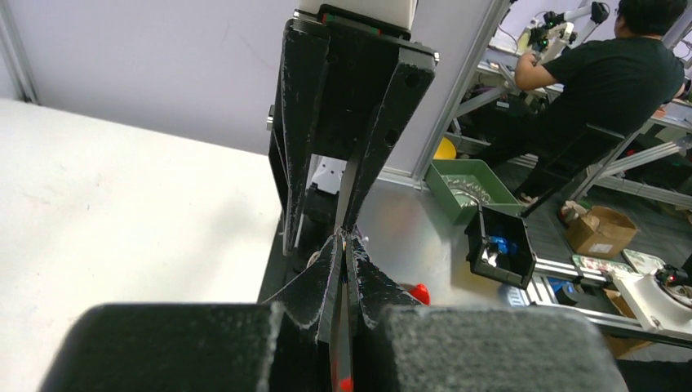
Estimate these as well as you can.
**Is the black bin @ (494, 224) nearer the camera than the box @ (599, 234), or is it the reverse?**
the black bin

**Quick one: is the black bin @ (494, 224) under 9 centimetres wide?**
no

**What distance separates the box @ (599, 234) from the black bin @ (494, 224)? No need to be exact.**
75 inches

